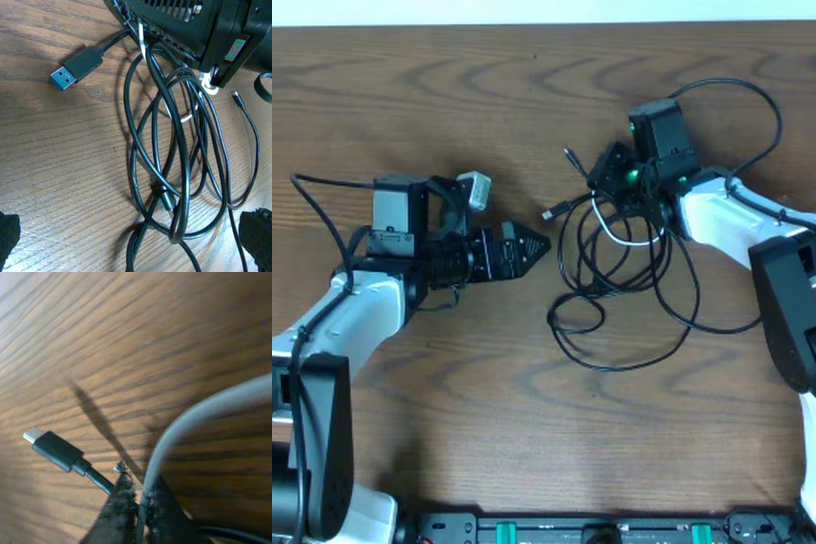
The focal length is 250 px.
Seen from the wrist camera, the small striped sticker at (235, 51) is offset from the fingertips by 0.069 m to the right.
The remaining forward travel before the fingers are even with the small striped sticker at (235, 51) is 0.095 m.
Per the wrist feed, pointing the jaws at the small striped sticker at (235, 51) needs a move up.
